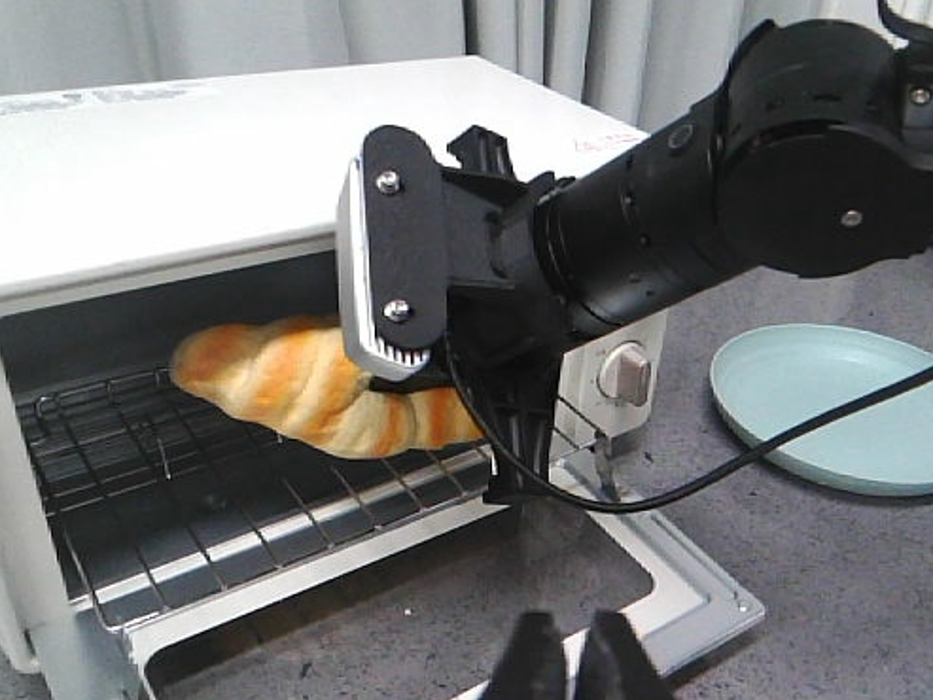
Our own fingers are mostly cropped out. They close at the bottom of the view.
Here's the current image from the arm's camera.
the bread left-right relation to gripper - Left.
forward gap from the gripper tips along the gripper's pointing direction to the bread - 11.6 inches.
